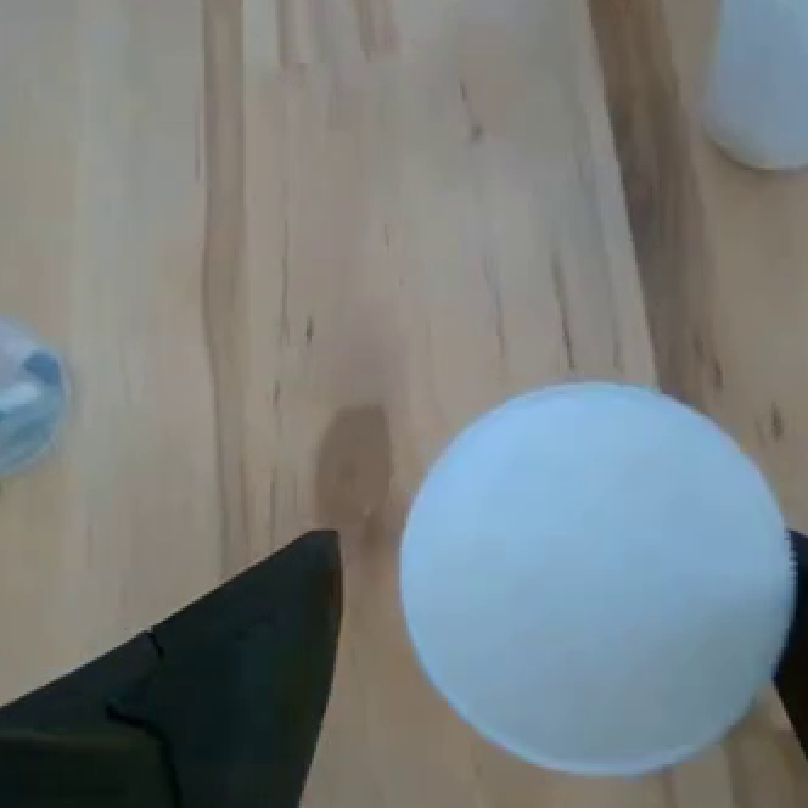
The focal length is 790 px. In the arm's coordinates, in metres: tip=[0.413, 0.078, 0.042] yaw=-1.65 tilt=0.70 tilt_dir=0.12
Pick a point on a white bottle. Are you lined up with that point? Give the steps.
White bottle: pixel (804, 35)
Spot straight below the gripper: (559, 557)
Gap right in the image ≈ 0.044 m
Gap up in the image ≈ 0.090 m
Image right, in the arm's axes = (cos(yaw), sin(yaw)) = (cos(-1.65), sin(-1.65)) = (-0.079, -0.997)
Image up, in the arm's axes = (-sin(yaw), cos(yaw)) = (0.997, -0.079)
Move = gap right · image right + gap up · image up = 0.044 · (-0.079, -0.997) + 0.090 · (0.997, -0.079) = (0.086, -0.051) m
Target = tip + move = (0.413, 0.078) + (0.086, -0.051) = (0.499, 0.027) m
Length of the move = √(0.086² + (-0.051)²) = 0.100 m
Lined up (within 0.02 m)? 0.100 ≥ 0.02, so no
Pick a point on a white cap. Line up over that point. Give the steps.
White cap: pixel (599, 582)
Spot straight below the gripper: (559, 557)
Gap right in the image ≈ 0.006 m
Gap up in the image ≈ -0.007 m
Image right, in the arm's axes = (cos(yaw), sin(yaw)) = (cos(-1.65), sin(-1.65)) = (-0.079, -0.997)
Image up, in the arm's axes = (-sin(yaw), cos(yaw)) = (0.997, -0.079)
Move = gap right · image right + gap up · image up = 0.006 · (-0.079, -0.997) + (-0.007) · (0.997, -0.079) = (-0.007, -0.005) m
Target = tip + move = (0.413, 0.078) + (-0.007, -0.005) = (0.406, 0.073) m
Length of the move = √((-0.007)² + (-0.005)²) = 0.009 m
Lined up before moving (within 0.02 m)? 0.009 < 0.02, so yes
